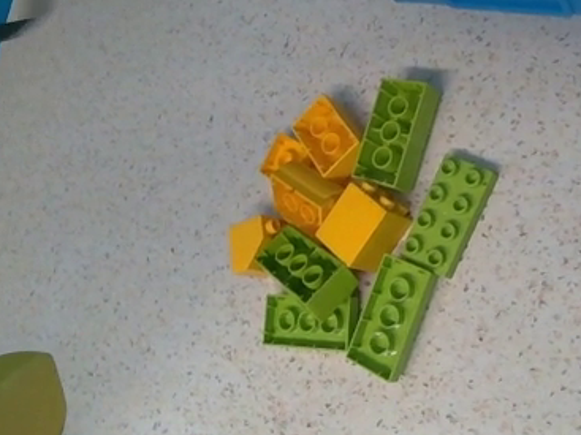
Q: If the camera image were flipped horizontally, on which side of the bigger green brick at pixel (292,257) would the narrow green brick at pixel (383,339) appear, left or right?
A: left
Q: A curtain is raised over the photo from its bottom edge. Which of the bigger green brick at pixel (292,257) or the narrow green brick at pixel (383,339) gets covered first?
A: the narrow green brick
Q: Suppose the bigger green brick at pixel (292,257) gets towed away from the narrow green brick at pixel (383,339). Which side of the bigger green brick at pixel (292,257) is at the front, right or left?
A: left
